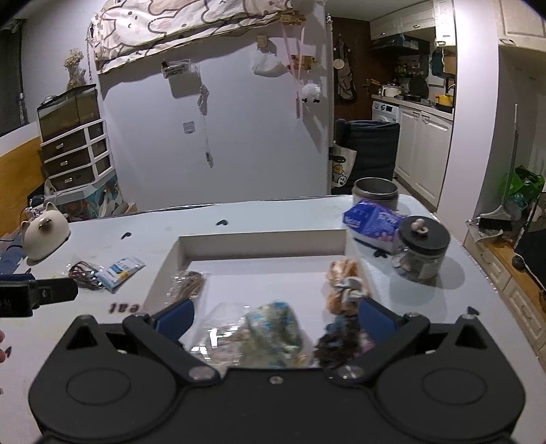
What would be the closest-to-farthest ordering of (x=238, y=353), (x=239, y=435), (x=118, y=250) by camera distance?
(x=239, y=435), (x=238, y=353), (x=118, y=250)

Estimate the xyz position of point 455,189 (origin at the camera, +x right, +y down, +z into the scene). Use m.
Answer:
(1.334, -0.359, 1.550)

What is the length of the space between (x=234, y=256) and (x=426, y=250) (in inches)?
13.59

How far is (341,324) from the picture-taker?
0.918 feet

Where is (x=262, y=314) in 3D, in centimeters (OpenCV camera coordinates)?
(-1.8, 8.8, 28.2)

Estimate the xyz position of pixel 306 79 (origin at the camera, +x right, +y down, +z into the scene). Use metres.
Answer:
(0.127, -0.719, 0.989)

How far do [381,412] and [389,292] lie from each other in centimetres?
38.5

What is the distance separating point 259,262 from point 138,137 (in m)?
1.09

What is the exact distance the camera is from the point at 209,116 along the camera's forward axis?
107.9cm

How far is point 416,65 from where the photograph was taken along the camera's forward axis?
7.129 feet

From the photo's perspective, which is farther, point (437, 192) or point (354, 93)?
point (354, 93)

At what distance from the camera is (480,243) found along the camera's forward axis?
128.9 cm

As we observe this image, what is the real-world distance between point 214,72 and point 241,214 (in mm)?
798

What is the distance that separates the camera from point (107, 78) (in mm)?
875

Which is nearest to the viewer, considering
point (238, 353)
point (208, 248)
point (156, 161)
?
point (238, 353)

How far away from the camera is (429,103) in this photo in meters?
2.10

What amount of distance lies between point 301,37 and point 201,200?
96.7cm

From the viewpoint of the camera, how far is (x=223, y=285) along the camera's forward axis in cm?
42.2

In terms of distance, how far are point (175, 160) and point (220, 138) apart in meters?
0.27

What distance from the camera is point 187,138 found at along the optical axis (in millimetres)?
1132

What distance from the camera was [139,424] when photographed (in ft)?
0.11

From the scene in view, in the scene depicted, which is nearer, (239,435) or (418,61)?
(239,435)

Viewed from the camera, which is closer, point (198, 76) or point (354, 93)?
point (198, 76)
